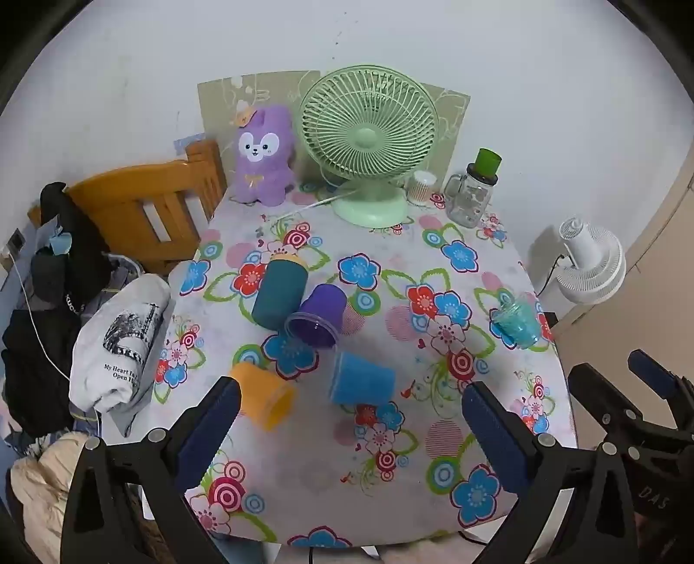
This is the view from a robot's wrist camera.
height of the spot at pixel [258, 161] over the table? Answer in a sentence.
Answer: Its height is 11.1 cm.
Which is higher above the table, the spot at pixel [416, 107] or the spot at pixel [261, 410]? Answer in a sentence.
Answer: The spot at pixel [416, 107] is higher.
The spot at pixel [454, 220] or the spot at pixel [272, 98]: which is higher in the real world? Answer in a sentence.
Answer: The spot at pixel [272, 98] is higher.
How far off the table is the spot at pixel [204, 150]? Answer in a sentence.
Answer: It's 13.3 cm up.
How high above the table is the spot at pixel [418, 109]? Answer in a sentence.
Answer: Its height is 27.3 cm.
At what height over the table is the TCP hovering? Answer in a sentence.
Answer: The drop is 23.6 cm.
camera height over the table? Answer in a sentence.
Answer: The camera is at 36.4 cm.
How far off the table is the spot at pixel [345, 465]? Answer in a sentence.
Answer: Its height is 0.0 cm.
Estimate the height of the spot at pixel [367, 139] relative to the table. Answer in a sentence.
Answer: It's 21.3 cm up.
